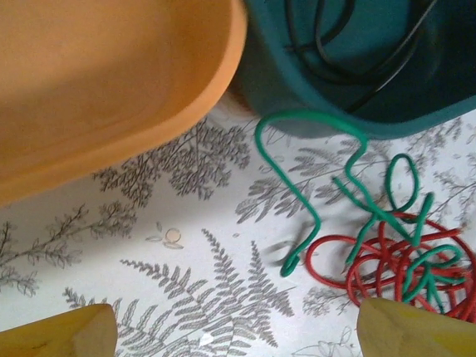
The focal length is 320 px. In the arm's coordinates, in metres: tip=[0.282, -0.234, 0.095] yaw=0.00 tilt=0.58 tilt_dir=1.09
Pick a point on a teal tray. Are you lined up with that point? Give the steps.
Teal tray: at (360, 92)
Where the gripper would land: (192, 273)
Gap right in the picture ≈ 0.098 m
Gap up in the picture ≈ 0.101 m
Picture right, in the arm's axes = (cos(yaw), sin(yaw)) = (cos(0.00), sin(0.00)) = (1.000, 0.000)
Picture up, in the arm's axes = (-sin(yaw), cos(yaw)) = (0.000, 1.000)
Move = gap right · picture right + gap up · picture up = 0.098 · (1.000, 0.000) + 0.101 · (0.000, 1.000) = (0.098, 0.101) m
Goal = tip + move = (0.282, -0.234) + (0.098, 0.101) = (0.380, -0.133) m
Distance to move = √(0.098² + 0.101²) = 0.141 m
Lined up (within 0.02 m)? 0.141 ≥ 0.02, so no
